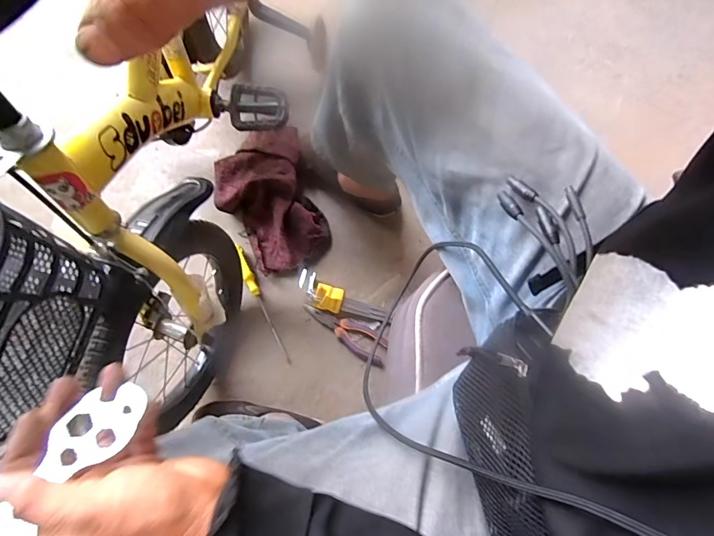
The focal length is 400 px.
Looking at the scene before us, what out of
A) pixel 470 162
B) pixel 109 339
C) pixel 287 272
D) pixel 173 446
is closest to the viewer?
pixel 173 446

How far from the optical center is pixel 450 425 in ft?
1.180

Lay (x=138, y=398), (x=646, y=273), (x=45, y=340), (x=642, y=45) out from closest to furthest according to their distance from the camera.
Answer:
1. (x=646, y=273)
2. (x=138, y=398)
3. (x=45, y=340)
4. (x=642, y=45)

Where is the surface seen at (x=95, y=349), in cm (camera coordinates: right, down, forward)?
(-28.7, 9.0, 43.5)

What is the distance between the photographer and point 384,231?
84.3cm

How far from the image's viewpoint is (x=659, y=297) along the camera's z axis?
0.665 feet

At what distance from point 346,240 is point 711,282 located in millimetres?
693

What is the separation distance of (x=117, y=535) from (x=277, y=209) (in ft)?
2.092

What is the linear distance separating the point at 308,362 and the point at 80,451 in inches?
21.67

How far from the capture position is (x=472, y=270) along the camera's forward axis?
1.419ft

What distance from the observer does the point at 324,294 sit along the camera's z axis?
0.761 meters

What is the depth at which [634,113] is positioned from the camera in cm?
95.5

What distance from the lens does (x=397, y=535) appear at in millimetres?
268

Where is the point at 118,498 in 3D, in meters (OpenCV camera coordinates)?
(-0.122, 0.118, 0.203)

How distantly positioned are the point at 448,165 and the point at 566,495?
0.936ft

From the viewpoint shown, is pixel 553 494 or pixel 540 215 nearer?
pixel 553 494

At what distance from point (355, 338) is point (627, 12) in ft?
3.402

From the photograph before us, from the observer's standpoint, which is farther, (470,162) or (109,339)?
(109,339)

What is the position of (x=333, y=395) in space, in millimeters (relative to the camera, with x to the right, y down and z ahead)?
(-45, 243, 754)

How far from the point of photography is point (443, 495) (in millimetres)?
317

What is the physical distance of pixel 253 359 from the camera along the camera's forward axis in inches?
30.77

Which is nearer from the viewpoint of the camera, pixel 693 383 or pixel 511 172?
pixel 693 383

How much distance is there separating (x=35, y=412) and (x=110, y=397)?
0.126 ft
